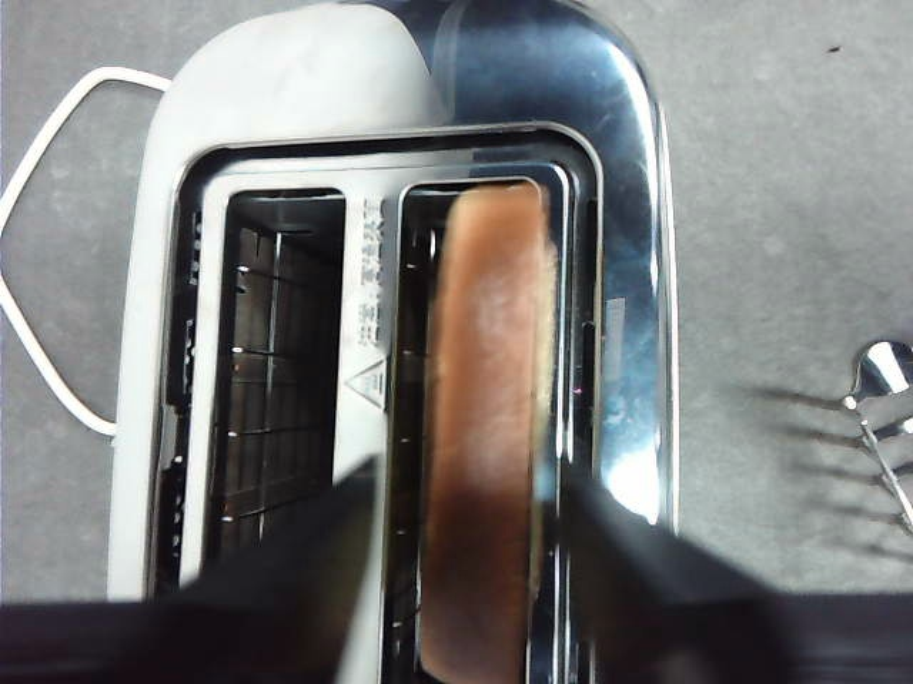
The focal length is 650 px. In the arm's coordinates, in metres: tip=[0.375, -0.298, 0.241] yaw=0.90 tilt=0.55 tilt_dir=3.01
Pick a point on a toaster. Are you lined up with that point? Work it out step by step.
Toaster: pixel (318, 138)
Where the gripper would land: (476, 496)
Error right in the picture ~ -0.054 m
Error up in the picture ~ 0.092 m
Picture right, in the arm's axes = (cos(yaw), sin(yaw)) = (cos(0.90), sin(0.90)) = (0.622, 0.783)
Picture up, in the arm's axes = (-sin(yaw), cos(yaw)) = (-0.783, 0.622)
Move = error right * picture right + error up * picture up = -0.054 * (0.622, 0.783) + 0.092 * (-0.783, 0.622) = (-0.106, 0.015) m
Goal = tip + move = (0.375, -0.298) + (-0.106, 0.015) = (0.269, -0.283) m
Distance to move = sqrt((-0.106)**2 + 0.015**2) = 0.107 m
Lined up (within 0.02 m)? 0.107 >= 0.02, so no
